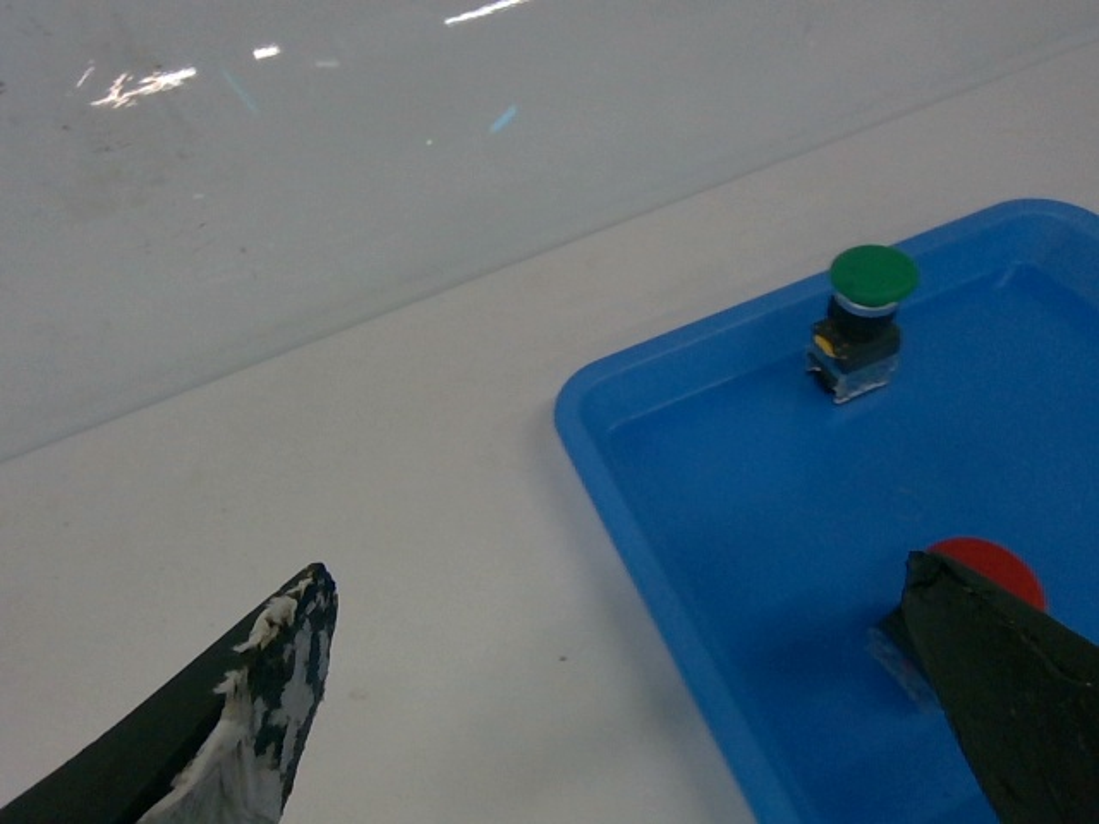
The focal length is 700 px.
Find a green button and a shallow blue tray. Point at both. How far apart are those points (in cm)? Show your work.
Green button: pixel (871, 275), depth: about 31.4 cm
Shallow blue tray: pixel (765, 507), depth: about 33.4 cm
Gap across the image: about 11.6 cm
Depth gap = 33.4 - 31.4 = 2.0 cm
Distance = sqrt(gap across the image^2 + depth gap^2) = sqrt(11.6^2 + 2.0^2) = 11.8 cm
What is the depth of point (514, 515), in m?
0.353
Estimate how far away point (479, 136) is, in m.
0.450
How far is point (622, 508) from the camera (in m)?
0.310
